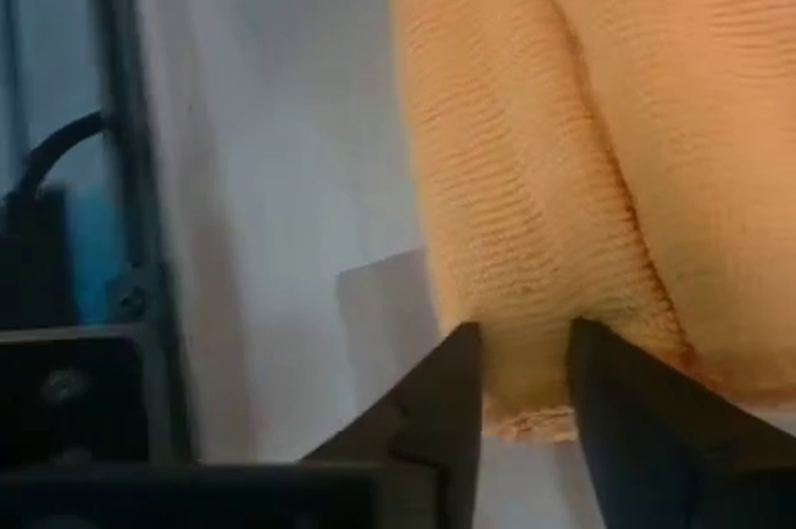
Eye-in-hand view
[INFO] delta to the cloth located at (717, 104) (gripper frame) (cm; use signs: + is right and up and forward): (+3.2, +4.4, +0.3)
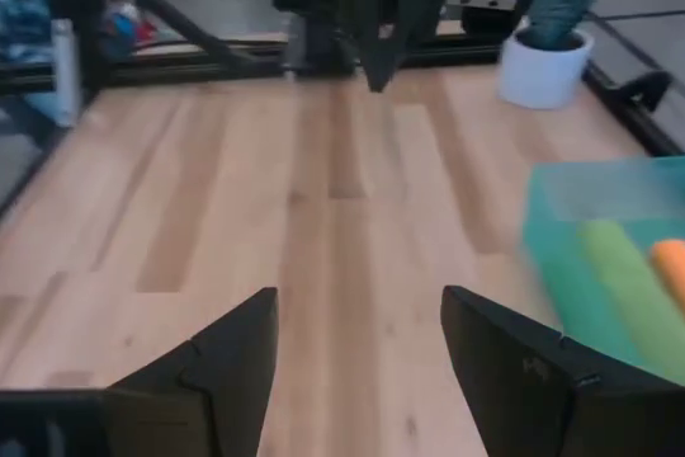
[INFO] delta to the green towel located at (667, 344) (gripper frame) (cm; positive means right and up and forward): (+19.6, -9.2, +10.6)
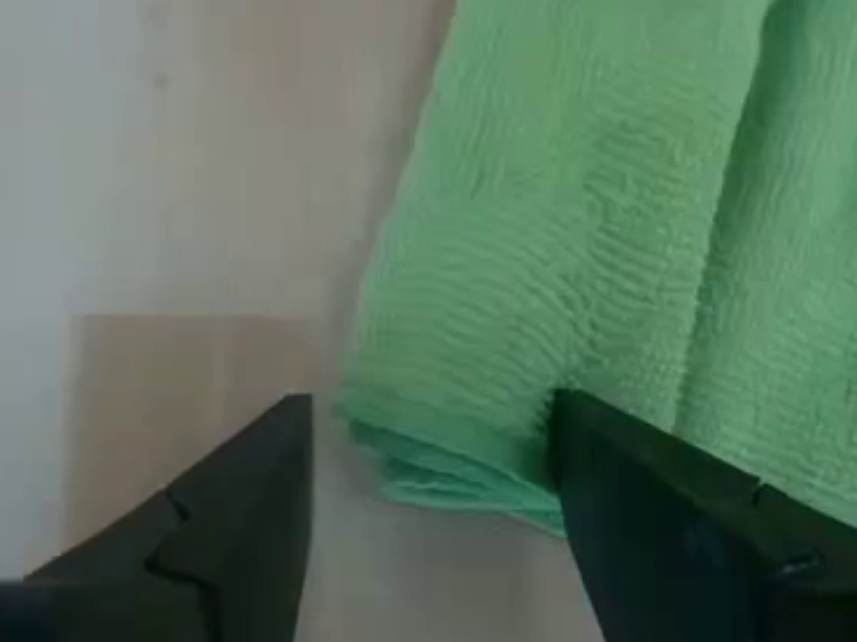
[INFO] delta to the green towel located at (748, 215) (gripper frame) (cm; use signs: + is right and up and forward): (+5.7, +2.3, +2.9)
